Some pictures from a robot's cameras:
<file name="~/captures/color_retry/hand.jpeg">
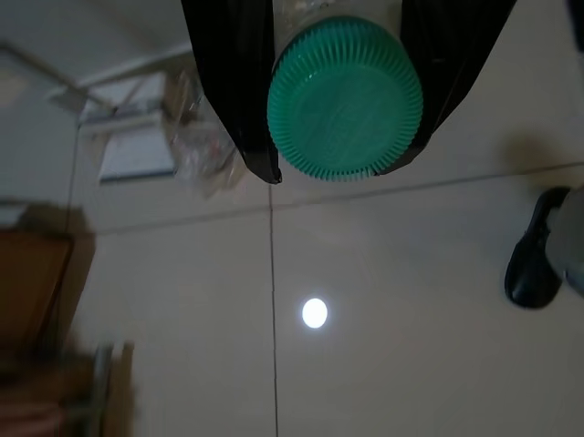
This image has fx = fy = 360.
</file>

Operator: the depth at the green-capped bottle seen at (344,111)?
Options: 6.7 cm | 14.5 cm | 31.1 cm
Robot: 6.7 cm
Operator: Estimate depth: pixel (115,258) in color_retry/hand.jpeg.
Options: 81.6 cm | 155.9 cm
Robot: 81.6 cm
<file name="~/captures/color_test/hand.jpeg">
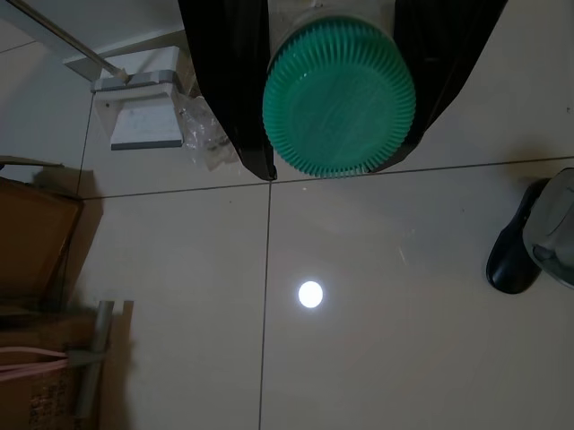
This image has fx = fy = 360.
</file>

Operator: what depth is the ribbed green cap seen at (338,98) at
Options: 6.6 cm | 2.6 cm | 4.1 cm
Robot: 6.6 cm
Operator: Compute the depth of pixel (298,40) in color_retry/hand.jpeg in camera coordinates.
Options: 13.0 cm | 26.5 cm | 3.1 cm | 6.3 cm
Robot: 6.3 cm
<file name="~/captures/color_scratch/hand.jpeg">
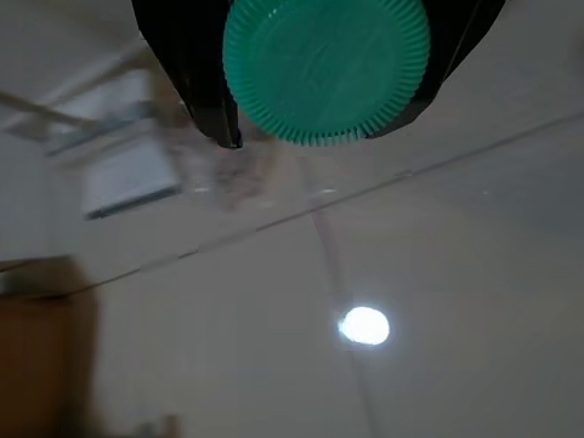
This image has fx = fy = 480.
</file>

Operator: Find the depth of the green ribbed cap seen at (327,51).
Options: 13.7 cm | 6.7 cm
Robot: 6.7 cm
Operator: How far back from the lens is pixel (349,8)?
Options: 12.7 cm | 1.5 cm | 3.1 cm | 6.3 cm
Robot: 6.3 cm
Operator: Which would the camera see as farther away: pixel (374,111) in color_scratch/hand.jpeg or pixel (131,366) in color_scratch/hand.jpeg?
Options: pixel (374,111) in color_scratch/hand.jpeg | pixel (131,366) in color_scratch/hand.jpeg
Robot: pixel (131,366) in color_scratch/hand.jpeg
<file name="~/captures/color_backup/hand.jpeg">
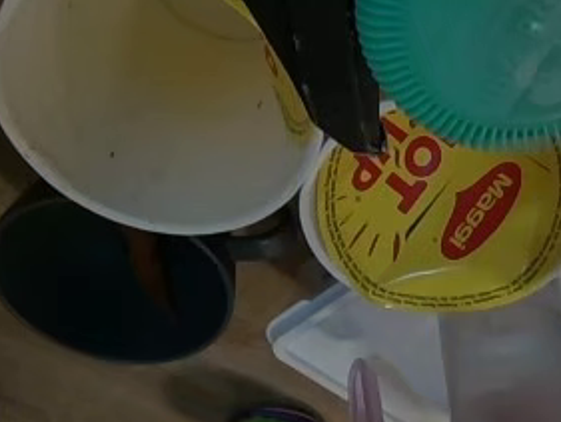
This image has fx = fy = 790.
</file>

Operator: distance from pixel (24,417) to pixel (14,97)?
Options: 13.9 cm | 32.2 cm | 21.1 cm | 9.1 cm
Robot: 32.2 cm
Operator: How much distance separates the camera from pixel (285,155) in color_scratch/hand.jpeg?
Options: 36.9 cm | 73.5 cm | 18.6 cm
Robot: 73.5 cm
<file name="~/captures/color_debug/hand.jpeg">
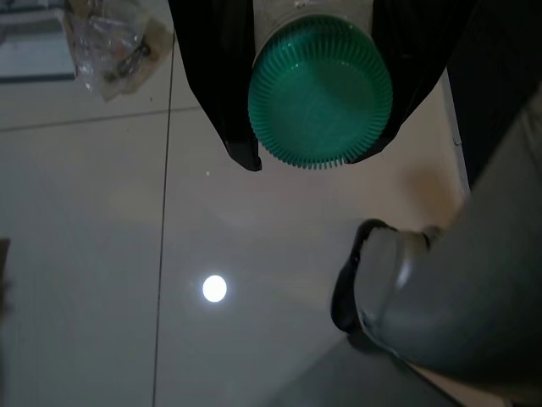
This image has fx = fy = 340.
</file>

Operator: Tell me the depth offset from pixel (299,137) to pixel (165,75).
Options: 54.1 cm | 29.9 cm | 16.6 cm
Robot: 54.1 cm
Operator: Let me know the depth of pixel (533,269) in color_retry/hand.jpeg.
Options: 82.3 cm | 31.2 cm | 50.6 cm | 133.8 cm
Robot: 50.6 cm
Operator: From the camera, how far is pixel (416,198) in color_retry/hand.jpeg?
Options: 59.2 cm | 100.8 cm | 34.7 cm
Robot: 59.2 cm
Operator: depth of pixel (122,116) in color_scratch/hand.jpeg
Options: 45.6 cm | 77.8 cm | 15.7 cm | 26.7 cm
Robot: 77.8 cm
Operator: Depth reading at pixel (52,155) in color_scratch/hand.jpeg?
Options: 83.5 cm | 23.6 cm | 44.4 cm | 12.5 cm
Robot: 83.5 cm
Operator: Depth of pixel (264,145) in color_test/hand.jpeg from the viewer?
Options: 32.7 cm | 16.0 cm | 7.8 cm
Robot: 7.8 cm
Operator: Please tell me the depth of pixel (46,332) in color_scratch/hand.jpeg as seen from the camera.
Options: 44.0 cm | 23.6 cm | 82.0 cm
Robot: 82.0 cm
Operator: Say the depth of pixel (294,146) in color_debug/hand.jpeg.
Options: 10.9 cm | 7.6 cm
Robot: 7.6 cm
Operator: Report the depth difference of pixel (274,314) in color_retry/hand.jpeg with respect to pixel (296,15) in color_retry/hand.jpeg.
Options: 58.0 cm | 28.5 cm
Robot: 58.0 cm
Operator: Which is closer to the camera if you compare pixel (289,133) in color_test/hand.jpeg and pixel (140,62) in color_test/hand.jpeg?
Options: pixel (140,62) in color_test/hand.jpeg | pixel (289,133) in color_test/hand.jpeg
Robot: pixel (289,133) in color_test/hand.jpeg
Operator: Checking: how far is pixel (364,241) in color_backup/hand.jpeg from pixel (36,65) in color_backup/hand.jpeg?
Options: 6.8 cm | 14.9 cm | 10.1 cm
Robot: 10.1 cm
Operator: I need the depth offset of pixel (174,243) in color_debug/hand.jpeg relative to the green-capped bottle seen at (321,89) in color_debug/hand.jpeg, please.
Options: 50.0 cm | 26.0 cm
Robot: 50.0 cm
